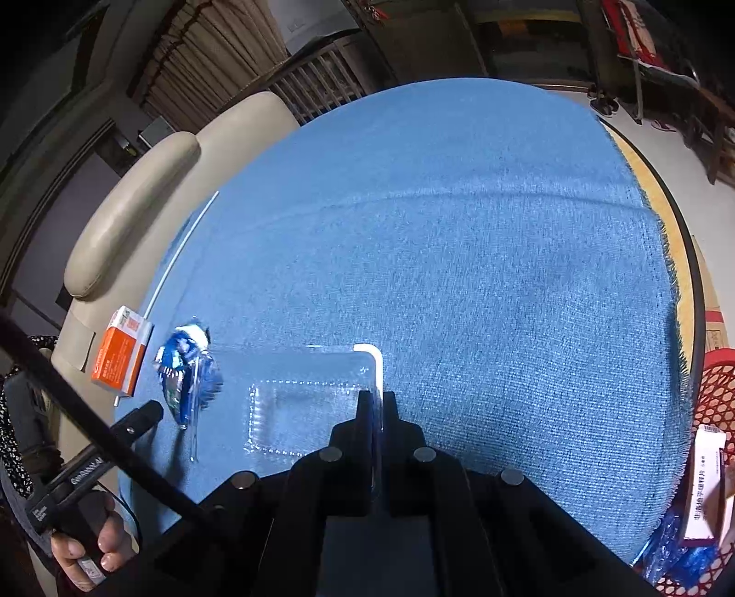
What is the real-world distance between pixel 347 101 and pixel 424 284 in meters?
2.135

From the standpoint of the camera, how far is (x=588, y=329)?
0.105m

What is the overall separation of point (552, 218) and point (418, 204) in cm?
10.1

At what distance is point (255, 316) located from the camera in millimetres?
226

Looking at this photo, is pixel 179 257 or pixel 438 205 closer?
pixel 438 205

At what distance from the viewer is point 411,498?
0.211 feet

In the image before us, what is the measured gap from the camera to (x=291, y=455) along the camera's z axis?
0.140 meters

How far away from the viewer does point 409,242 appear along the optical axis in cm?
18.5

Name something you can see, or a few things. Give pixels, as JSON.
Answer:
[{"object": "clear plastic tray", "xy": [303, 404]}, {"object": "wrapper", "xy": [184, 363]}, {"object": "red mesh basket", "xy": [717, 381]}, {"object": "white box", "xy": [705, 487]}]

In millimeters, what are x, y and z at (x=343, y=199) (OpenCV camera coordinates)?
(-27, -121, 256)

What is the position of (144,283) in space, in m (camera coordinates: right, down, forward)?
(-0.557, -0.099, 0.520)

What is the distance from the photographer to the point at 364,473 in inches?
2.85

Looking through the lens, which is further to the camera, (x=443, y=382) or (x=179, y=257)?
(x=179, y=257)

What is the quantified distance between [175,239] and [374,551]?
2.460ft

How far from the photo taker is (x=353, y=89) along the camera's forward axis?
4.805 ft

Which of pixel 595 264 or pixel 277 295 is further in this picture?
pixel 277 295

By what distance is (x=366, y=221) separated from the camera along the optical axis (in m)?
0.220

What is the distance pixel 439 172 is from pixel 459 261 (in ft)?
0.352
